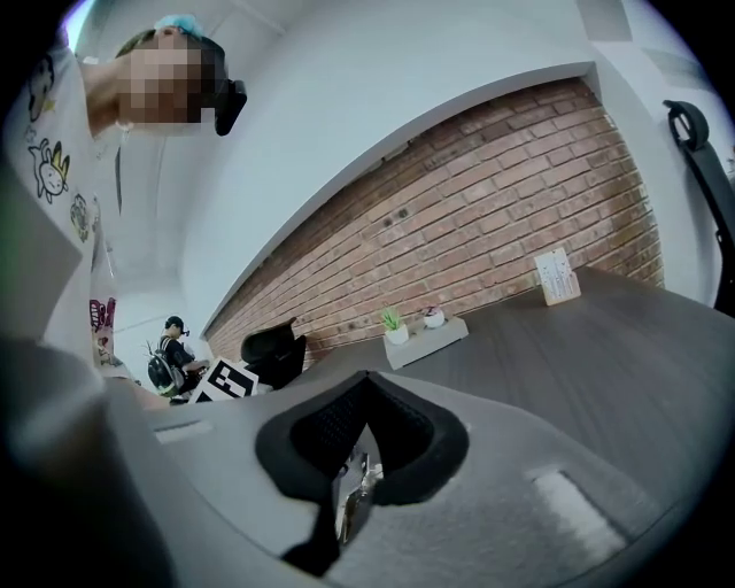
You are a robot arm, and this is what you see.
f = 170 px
<question>How far away does pixel x=348, y=327 sit from the point where this was shot? I need it in metres. Roughly is fine. Leave out the unit.</question>
<answer>0.87</answer>
<question>What's the as-the-crow-flies distance from pixel x=258, y=253 to pixel x=295, y=314? I need it in metres. Roughly is fine. Leave out the unit.</question>
<answer>0.43</answer>
<question>Okay, how far behind pixel x=430, y=353 does pixel x=425, y=299 sit? I need it in metres. Roughly is fine. Leave out the unit.</question>
<answer>0.20</answer>
<question>Please identify which of pixel x=322, y=342 and pixel x=330, y=365 is nearest the camera.</question>
<answer>pixel x=330, y=365</answer>
<question>Which is at a greater distance from the camera, pixel x=258, y=253 or pixel x=295, y=314?</question>
<answer>pixel x=295, y=314</answer>
<question>How far is pixel x=330, y=365 located from pixel x=348, y=327? I need it in metres. Roughly is fine. Leave out the unit.</question>
<answer>0.23</answer>
<question>Please determine how far apart pixel x=425, y=299 and pixel x=430, y=353 are. I need it in metres. Roughly is fine. Leave out the unit.</question>
<answer>0.25</answer>
